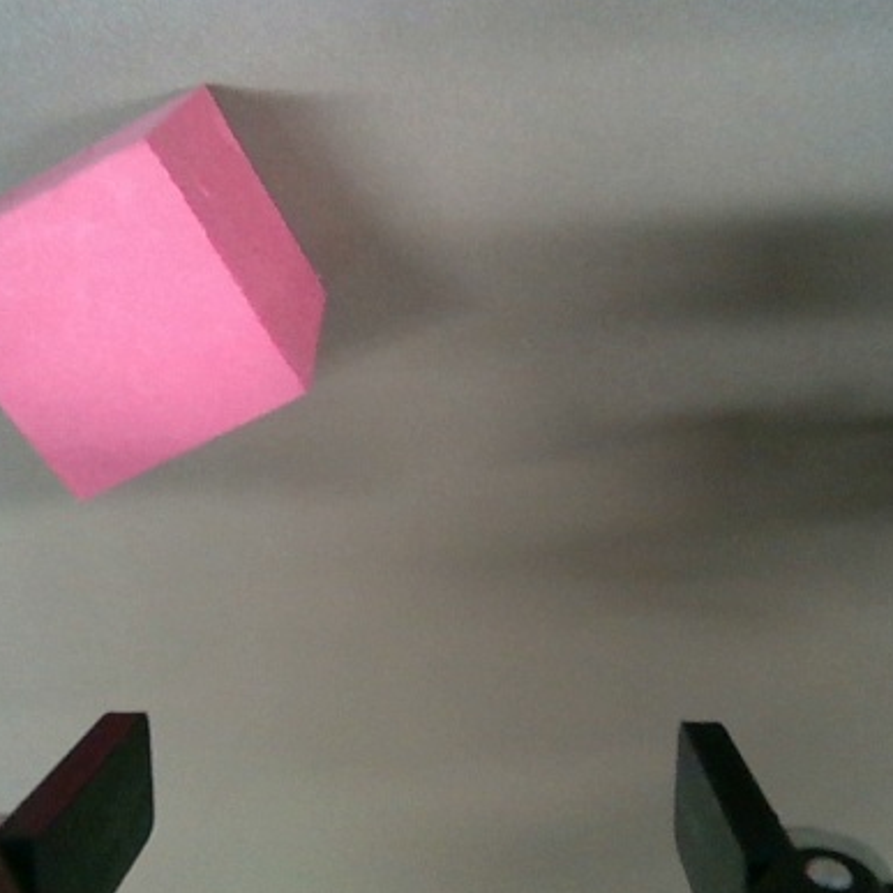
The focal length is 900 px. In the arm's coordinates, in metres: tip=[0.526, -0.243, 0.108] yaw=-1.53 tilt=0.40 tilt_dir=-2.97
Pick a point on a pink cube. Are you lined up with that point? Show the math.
Pink cube: pixel (132, 301)
Going straight down, the gripper lands at: (413, 461)
Offset right in the picture ≈ -0.051 m
Offset up in the picture ≈ 0.074 m
Picture right, in the arm's axes = (cos(yaw), sin(yaw)) = (cos(-1.53), sin(-1.53)) = (0.041, -0.999)
Picture up, in the arm's axes = (-sin(yaw), cos(yaw)) = (0.999, 0.041)
Move = offset right · picture right + offset up · picture up = -0.051 · (0.041, -0.999) + 0.074 · (0.999, 0.041) = (0.072, 0.054) m
Target = tip + move = (0.526, -0.243) + (0.072, 0.054) = (0.598, -0.189) m
Length of the move = √(0.072² + 0.054²) = 0.090 m
Lined up (within 0.02 m)? 0.090 ≥ 0.02, so no
